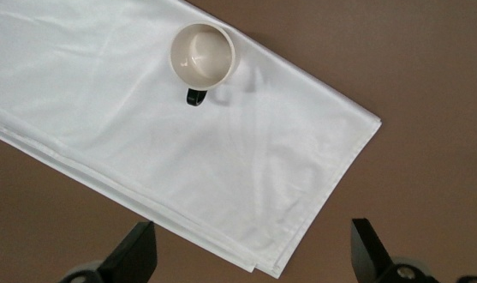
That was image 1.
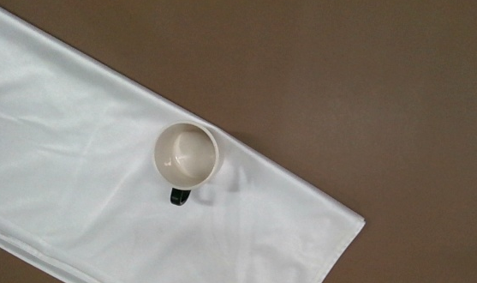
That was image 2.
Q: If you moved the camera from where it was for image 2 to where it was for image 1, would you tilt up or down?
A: Down
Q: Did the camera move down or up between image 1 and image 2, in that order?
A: Up
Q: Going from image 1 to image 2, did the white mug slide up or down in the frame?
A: Down
